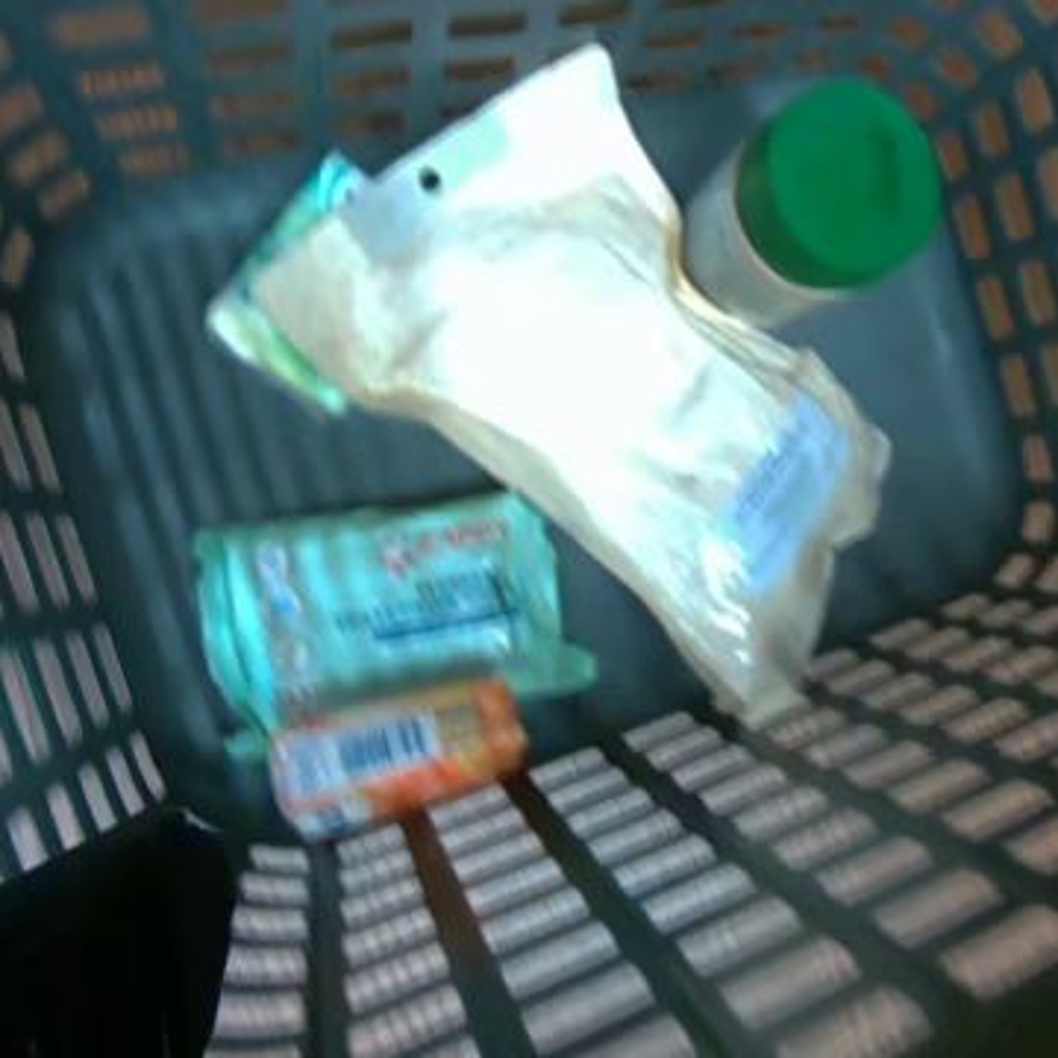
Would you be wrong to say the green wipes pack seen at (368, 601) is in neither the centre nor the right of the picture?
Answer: No
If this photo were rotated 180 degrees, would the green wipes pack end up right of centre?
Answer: Yes
